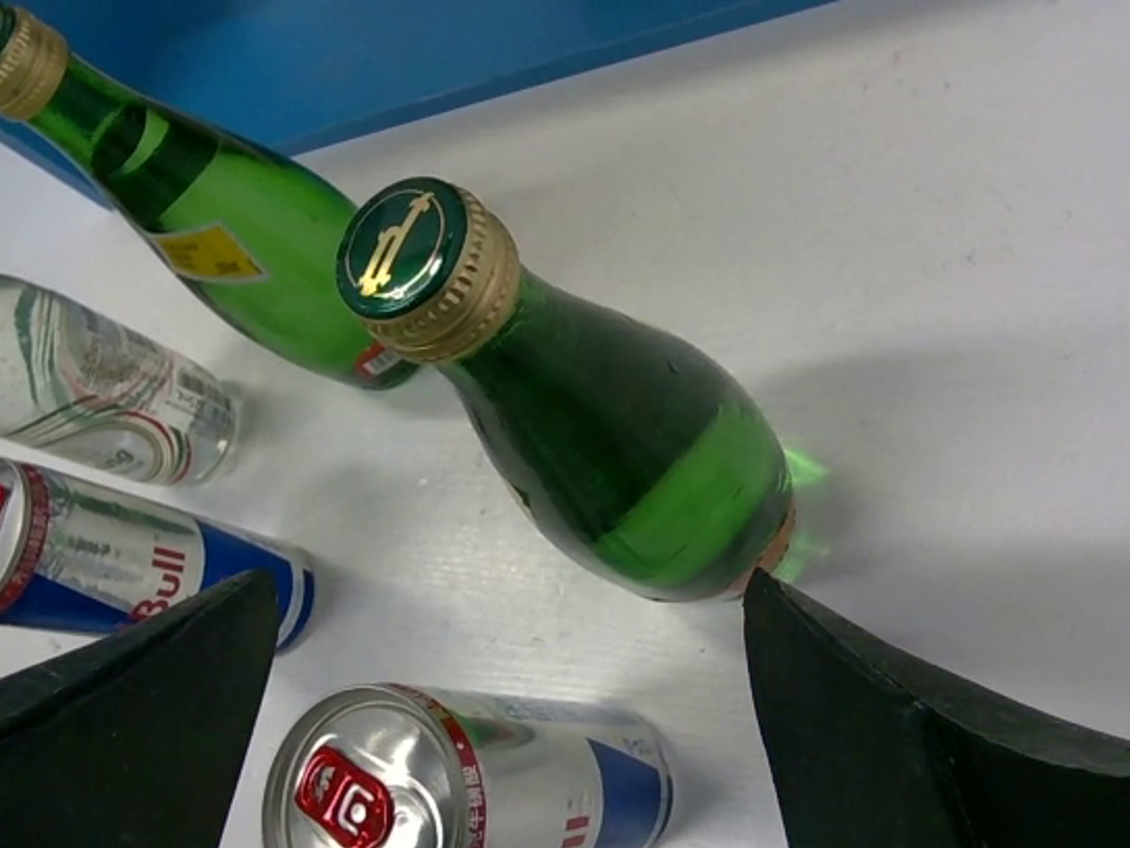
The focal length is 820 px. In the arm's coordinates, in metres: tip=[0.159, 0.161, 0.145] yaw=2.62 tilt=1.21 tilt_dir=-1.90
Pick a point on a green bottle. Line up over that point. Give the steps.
Green bottle: at (632, 447)
Going straight down, the gripper lands at: (719, 660)
Error right in the picture ≈ 0.016 m (measured in the arm's xy plane; from this camera angle, the point appears left of the landing spot)
Error up in the picture ≈ 0.034 m
Picture right, in the arm's axes = (cos(yaw), sin(yaw)) = (cos(2.62), sin(2.62)) = (-0.867, 0.498)
Picture up, in the arm's axes = (-sin(yaw), cos(yaw)) = (-0.498, -0.867)
Move = error right × picture right + error up × picture up = 0.016 × (-0.867, 0.498) + 0.034 × (-0.498, -0.867) = (-0.031, -0.022) m
Goal = tip + move = (0.159, 0.161) + (-0.031, -0.022) = (0.128, 0.139) m
Distance to move = √((-0.031)² + (-0.022)²) = 0.038 m
Lined up already (within 0.02 m)? 0.038 ≥ 0.02, so no
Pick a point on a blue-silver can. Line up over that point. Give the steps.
Blue-silver can: at (32, 545)
Going straight down, the gripper lands at: (719, 660)
Error right in the picture ≈ -0.176 m
Error up in the picture ≈ 0.030 m
Picture right, in the arm's axes = (cos(yaw), sin(yaw)) = (cos(2.62), sin(2.62)) = (-0.867, 0.498)
Picture up, in the arm's axes = (-sin(yaw), cos(yaw)) = (-0.498, -0.867)
Move = error right × picture right + error up × picture up = -0.176 × (-0.867, 0.498) + 0.030 × (-0.498, -0.867) = (0.138, -0.114) m
Goal = tip + move = (0.159, 0.161) + (0.138, -0.114) = (0.297, 0.047) m
Distance to move = √(0.138² + (-0.114)²) = 0.179 m
Lined up already (within 0.02 m)? 0.179 ≥ 0.02, so no
